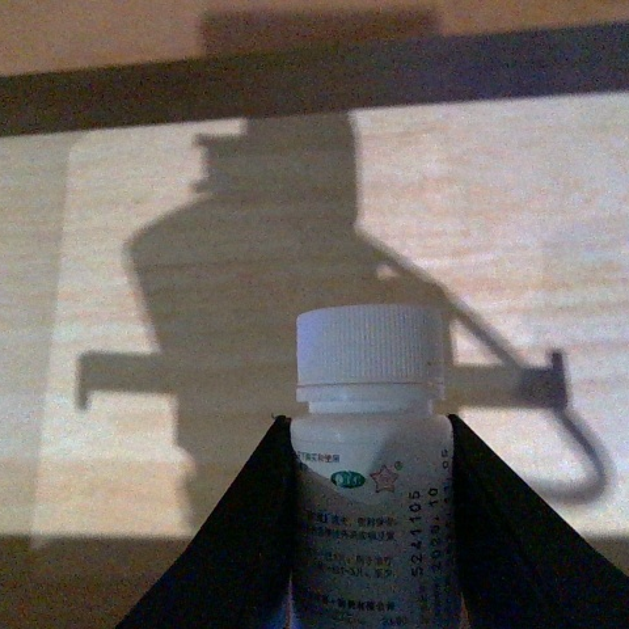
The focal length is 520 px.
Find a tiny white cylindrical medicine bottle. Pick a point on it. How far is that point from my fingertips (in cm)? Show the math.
Where the fingertips would meet: pixel (363, 438), depth ≈ 10.0 cm
Tiny white cylindrical medicine bottle: pixel (376, 556), depth ≈ 7.5 cm
Ahead = object depth − fingertip depth = 7.5 − 10.0 = -2.5 cm
Right of the fingertips ≈ 0.0 cm
Down from the fingertips ≈ 1.1 cm
Total distance = √(ahead² + right² + down²) = √((-2.5)² + 0.0² + 1.1²) = 2.7 cm
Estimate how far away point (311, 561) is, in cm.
7.9
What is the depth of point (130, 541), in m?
0.186
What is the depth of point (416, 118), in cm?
21.0
